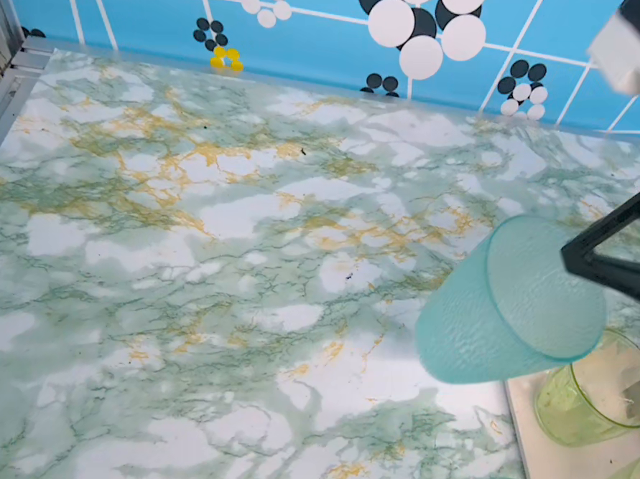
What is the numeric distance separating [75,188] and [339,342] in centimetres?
27.1

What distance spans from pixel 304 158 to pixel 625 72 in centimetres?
36.2

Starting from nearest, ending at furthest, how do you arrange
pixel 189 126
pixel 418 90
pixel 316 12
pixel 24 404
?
1. pixel 24 404
2. pixel 189 126
3. pixel 316 12
4. pixel 418 90

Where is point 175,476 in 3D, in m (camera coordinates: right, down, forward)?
(-0.095, 0.151, 0.339)

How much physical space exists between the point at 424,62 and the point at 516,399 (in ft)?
1.34

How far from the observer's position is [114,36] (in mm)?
613

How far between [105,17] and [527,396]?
0.59 metres

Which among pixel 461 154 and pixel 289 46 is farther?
pixel 289 46

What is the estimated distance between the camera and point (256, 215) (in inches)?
18.85

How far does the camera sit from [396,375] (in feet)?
1.29

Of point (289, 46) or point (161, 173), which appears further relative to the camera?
point (289, 46)

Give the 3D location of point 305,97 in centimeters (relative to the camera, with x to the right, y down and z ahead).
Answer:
(-1.1, -15.8, 59.3)

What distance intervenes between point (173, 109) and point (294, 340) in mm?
286

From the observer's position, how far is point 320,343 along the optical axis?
40.7 centimetres

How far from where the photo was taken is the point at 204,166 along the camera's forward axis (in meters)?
0.51

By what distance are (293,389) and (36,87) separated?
15.57 inches

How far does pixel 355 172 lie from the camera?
0.53m

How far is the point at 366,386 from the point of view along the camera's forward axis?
0.39m

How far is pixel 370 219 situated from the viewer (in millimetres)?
493

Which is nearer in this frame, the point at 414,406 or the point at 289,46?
the point at 414,406

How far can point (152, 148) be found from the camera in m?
0.51

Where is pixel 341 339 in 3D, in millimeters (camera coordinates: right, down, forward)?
(22, 80, 411)

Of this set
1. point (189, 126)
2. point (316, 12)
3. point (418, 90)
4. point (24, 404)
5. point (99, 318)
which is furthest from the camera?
point (418, 90)
